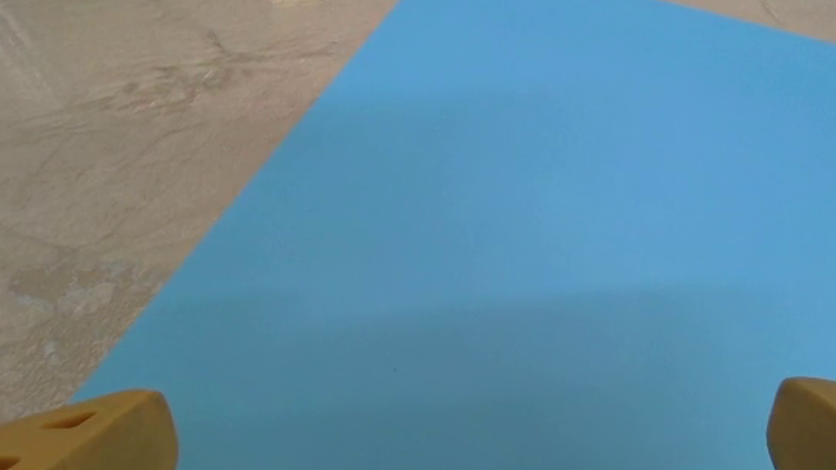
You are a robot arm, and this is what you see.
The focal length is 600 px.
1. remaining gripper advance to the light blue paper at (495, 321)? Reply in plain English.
Looking down the gripper's axis, the fingertips are behind the light blue paper at (495, 321) by 6.3 cm.
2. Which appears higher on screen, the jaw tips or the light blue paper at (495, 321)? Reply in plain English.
The light blue paper at (495, 321) is higher in the frame.
